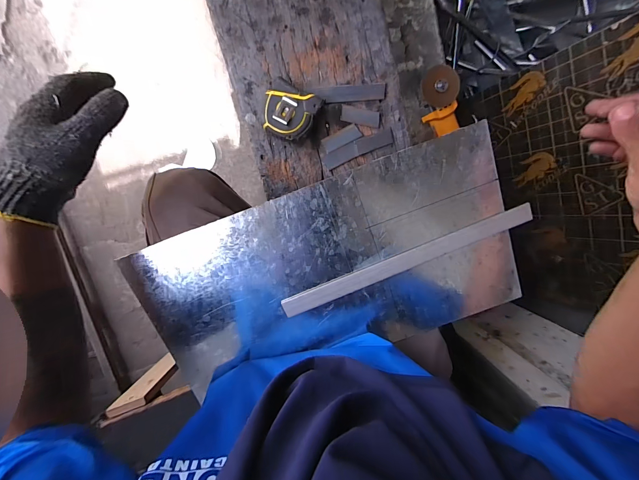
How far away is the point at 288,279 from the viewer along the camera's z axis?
0.400 m

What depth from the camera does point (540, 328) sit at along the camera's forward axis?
0.700m

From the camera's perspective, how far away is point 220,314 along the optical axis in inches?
15.92

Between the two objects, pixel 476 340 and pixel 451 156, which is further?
pixel 476 340

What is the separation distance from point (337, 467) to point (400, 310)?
271mm

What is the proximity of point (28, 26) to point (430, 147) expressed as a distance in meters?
1.108

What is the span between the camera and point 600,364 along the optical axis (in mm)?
313

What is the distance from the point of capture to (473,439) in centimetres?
21.9

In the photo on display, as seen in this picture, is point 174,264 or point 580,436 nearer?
point 580,436

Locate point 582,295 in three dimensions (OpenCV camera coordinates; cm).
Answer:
(60.4, 12.8, 67.3)

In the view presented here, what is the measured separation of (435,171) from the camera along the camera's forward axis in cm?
37.5

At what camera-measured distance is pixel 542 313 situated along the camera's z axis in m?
0.779

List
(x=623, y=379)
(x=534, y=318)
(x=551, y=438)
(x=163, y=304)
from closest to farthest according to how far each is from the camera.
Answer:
1. (x=551, y=438)
2. (x=623, y=379)
3. (x=163, y=304)
4. (x=534, y=318)

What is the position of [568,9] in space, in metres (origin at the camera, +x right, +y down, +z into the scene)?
(0.852, -0.790, 1.002)

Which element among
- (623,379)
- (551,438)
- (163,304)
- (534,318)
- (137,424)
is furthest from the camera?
(534,318)

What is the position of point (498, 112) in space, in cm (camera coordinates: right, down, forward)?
(44.3, -31.6, 72.4)

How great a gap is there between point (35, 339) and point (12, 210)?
115 mm

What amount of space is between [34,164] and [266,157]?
270 mm

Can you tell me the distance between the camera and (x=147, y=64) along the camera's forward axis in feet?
2.632

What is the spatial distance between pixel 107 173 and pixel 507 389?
3.663 feet

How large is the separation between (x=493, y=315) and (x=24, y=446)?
90.9cm

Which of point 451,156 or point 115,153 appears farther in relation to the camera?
point 115,153

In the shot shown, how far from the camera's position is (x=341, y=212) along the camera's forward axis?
381 millimetres
